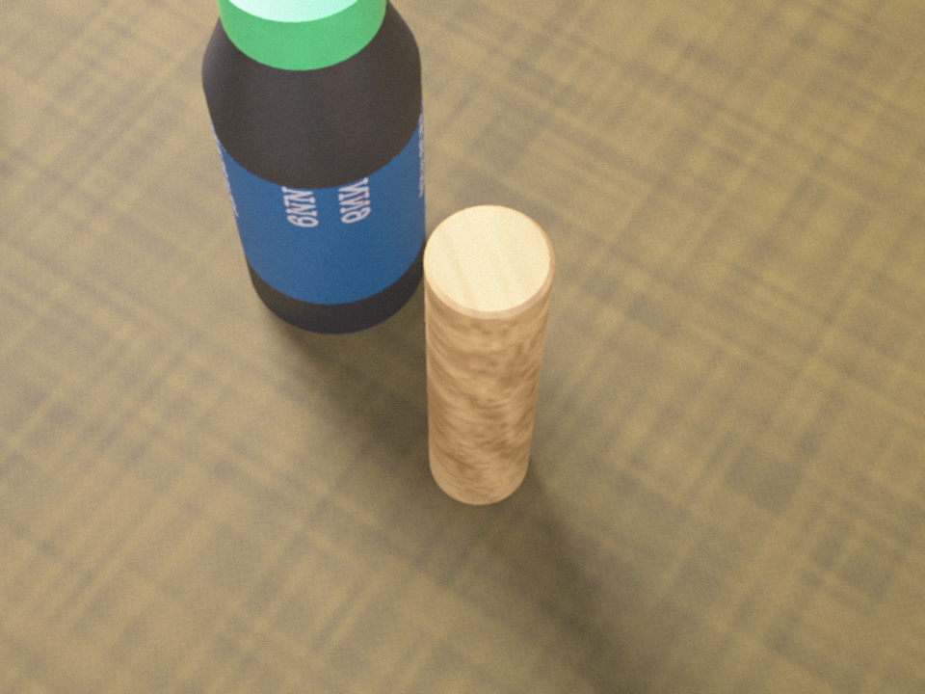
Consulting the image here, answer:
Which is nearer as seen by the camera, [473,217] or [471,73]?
[473,217]

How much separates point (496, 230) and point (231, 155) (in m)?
0.07

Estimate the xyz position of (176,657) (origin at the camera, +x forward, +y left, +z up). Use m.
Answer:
(0.295, 0.059, -0.064)

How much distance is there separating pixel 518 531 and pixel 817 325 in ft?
0.28

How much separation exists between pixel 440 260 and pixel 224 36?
0.203ft

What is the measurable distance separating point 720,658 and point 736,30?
0.541ft

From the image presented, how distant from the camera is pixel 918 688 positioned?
294mm

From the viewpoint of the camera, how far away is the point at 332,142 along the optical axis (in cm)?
26.3

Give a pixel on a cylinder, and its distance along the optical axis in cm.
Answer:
(485, 348), 24.2 cm

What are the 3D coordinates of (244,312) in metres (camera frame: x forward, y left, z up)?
(0.331, 0.051, 0.008)

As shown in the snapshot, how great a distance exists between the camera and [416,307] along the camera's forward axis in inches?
13.08

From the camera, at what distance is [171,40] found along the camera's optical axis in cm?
36.6

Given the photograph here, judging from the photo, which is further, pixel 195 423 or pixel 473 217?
pixel 195 423

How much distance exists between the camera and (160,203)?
0.34 m

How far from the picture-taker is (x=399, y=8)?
1.220 feet

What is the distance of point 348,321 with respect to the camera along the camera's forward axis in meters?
0.32

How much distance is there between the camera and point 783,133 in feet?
1.17

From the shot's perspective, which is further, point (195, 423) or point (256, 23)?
point (195, 423)
